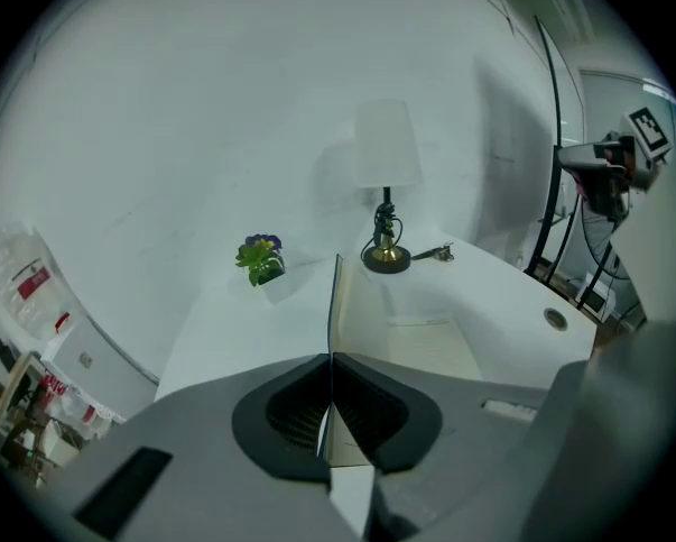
Input: What's the distance from my viewpoint to the spot at pixel [271, 193] in cm?
Output: 39.5 cm
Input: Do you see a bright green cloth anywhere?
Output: no
